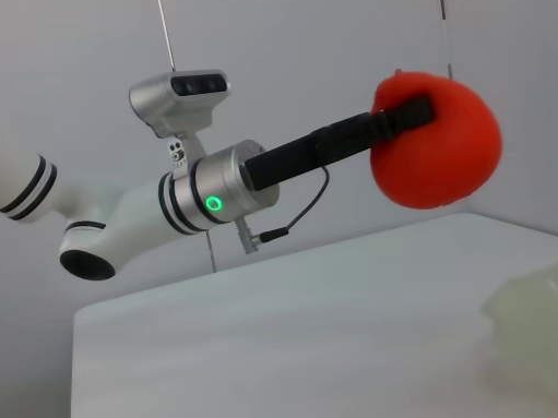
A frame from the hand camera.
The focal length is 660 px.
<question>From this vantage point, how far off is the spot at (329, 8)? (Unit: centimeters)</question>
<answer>91.4 cm</answer>
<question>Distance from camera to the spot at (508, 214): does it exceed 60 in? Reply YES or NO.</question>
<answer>NO</answer>
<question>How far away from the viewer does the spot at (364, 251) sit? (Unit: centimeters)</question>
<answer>91.1 cm</answer>
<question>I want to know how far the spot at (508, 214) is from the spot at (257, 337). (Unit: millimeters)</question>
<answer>446 mm</answer>
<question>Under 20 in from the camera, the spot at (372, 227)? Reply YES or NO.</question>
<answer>NO</answer>
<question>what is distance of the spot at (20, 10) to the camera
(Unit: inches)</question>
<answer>31.9 in</answer>
